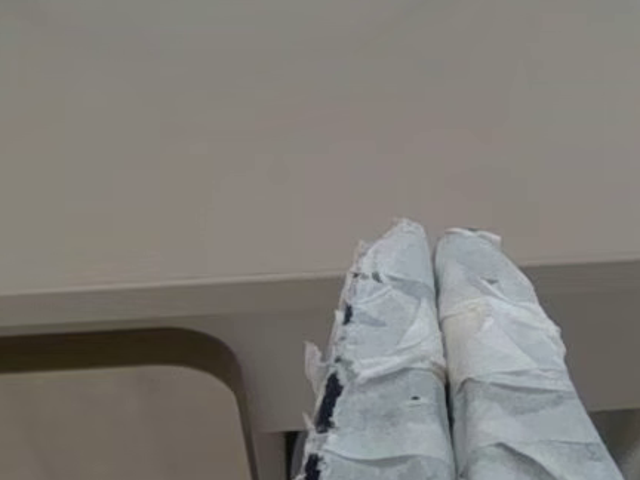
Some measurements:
The spot at (532,6) or the spot at (294,153): which one is farther away from the camera?
Answer: the spot at (532,6)
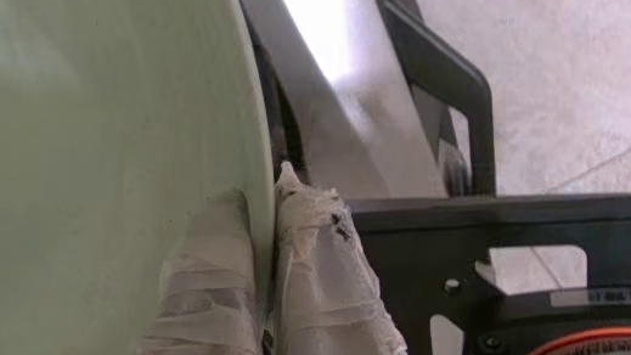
The spot at (383,77) or the spot at (507,122): which one is farther away from the camera?
Answer: the spot at (507,122)
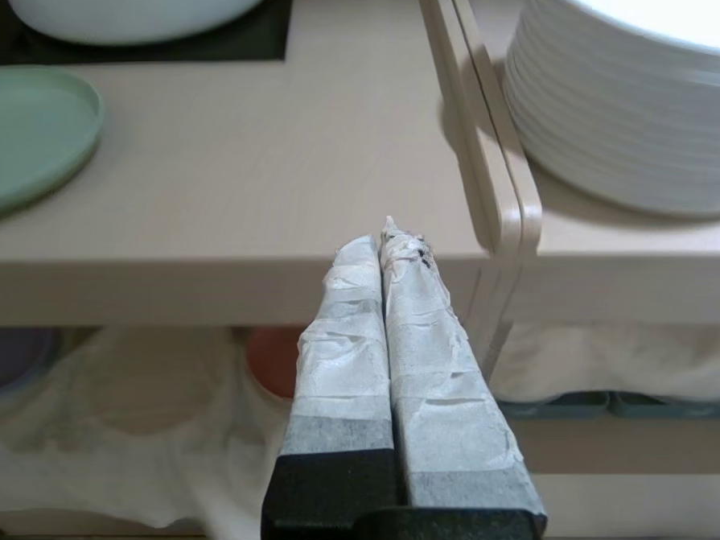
The bench at pixel (238,201) or the cloth-draped shelf at pixel (85,411): which one is farther away from the camera?
Answer: the cloth-draped shelf
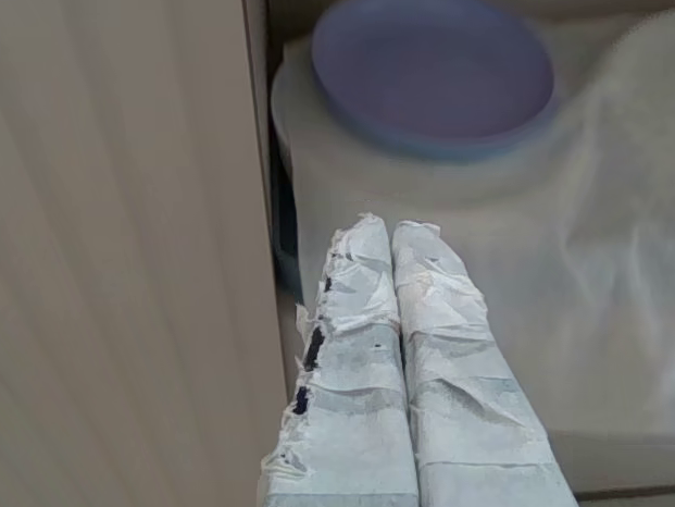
The spot at (133,143) or the spot at (163,334): which one is farther away from the camera?
Answer: the spot at (163,334)
